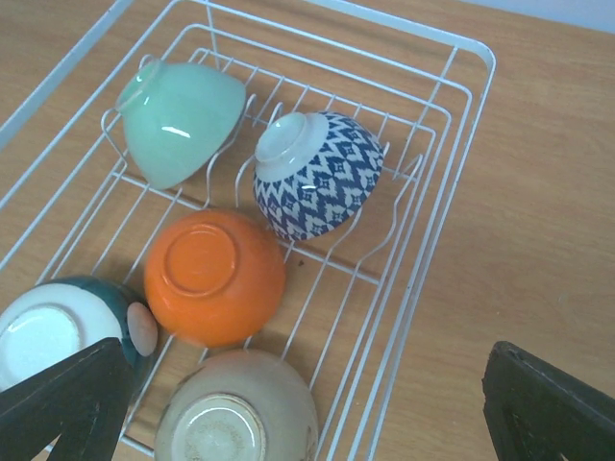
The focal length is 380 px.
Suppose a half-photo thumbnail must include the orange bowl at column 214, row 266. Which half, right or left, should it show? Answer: left
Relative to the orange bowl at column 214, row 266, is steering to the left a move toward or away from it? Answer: toward
